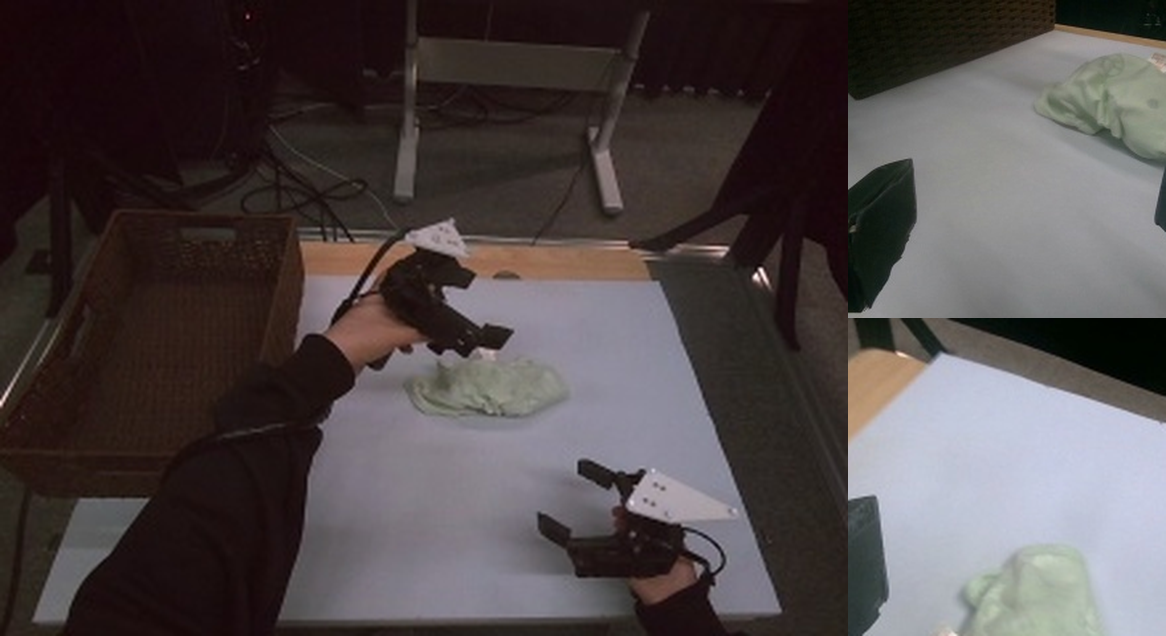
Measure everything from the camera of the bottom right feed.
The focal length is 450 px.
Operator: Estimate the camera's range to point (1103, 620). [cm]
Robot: 30.4 cm
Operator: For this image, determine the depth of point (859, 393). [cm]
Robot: 49.5 cm
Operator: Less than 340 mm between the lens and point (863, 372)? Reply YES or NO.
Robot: NO
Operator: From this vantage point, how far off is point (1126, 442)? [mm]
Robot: 431 mm
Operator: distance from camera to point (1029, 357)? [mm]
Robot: 1617 mm
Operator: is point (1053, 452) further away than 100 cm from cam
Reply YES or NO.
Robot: NO
